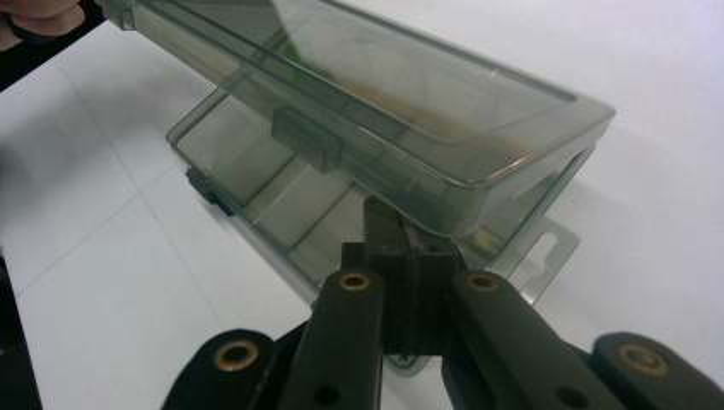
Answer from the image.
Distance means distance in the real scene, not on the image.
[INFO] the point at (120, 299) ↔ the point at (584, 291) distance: 0.264 meters
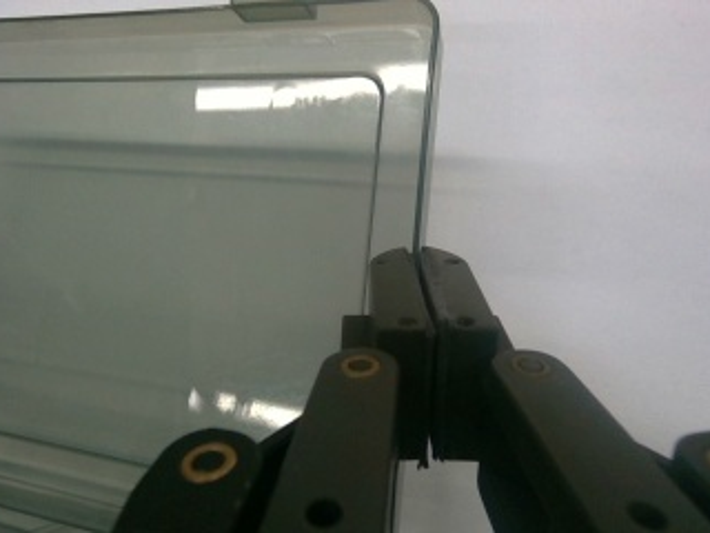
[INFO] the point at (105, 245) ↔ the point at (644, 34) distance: 0.204 meters
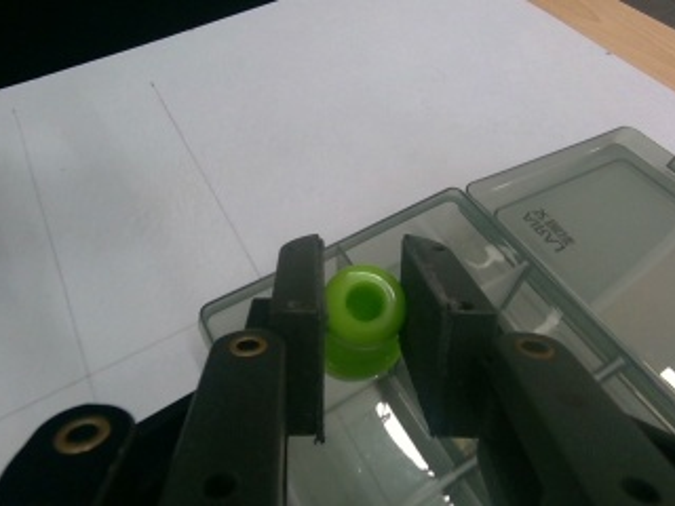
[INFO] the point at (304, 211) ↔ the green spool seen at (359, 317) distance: 0.163 meters
